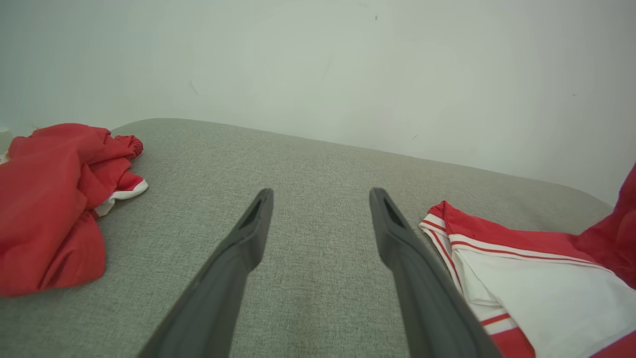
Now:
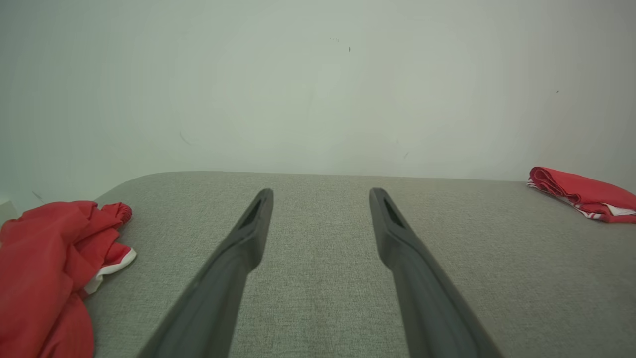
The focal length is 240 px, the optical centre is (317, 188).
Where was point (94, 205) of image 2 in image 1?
[108, 132]
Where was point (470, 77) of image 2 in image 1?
[494, 65]
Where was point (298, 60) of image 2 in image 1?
[324, 20]
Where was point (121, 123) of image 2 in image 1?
[131, 62]
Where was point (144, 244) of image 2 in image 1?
[155, 178]
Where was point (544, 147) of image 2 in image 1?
[552, 149]
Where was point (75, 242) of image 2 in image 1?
[89, 163]
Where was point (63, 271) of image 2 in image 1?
[78, 188]
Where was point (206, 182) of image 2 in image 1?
[217, 131]
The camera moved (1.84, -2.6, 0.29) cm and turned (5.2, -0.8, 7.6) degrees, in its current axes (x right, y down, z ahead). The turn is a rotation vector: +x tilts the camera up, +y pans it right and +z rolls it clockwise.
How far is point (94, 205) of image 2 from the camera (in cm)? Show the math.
Same point in image 1: (108, 132)
Lens distortion: too large to triangulate
Depth by eye ≈ 25.8 cm
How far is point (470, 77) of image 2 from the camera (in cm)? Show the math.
Same point in image 1: (494, 65)
Lens distortion: small
Without the rotation = (494, 65) rotated by (-5.2, 0.8, -7.6) degrees = (475, 69)
Parallax in y = 69 - 77 = -8 px, too small to triangulate
Depth by eye ≈ 55.5 cm
